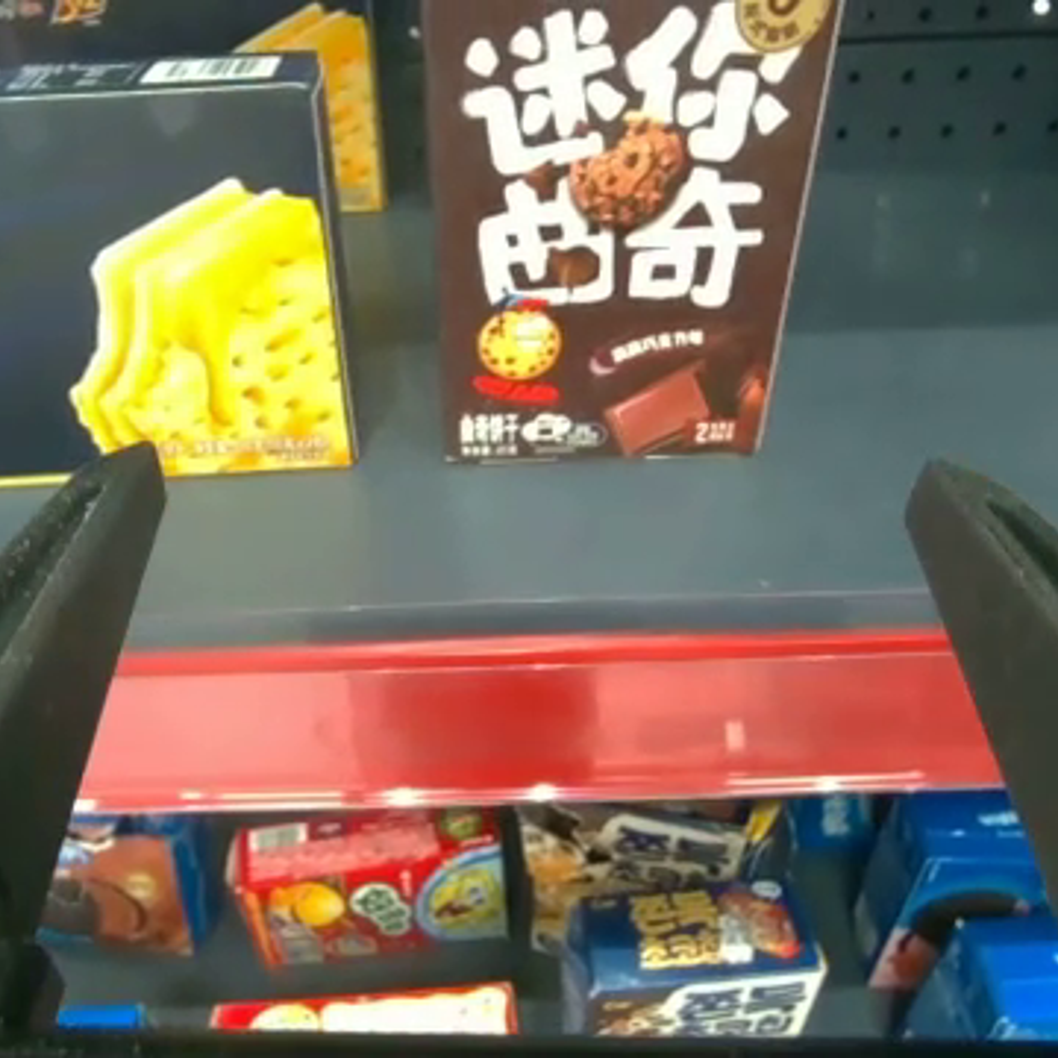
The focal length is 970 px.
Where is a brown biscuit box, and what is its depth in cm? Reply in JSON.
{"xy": [618, 107], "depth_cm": 21.5}
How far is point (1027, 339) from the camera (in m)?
0.33
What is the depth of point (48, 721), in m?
0.09
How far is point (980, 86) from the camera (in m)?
0.44
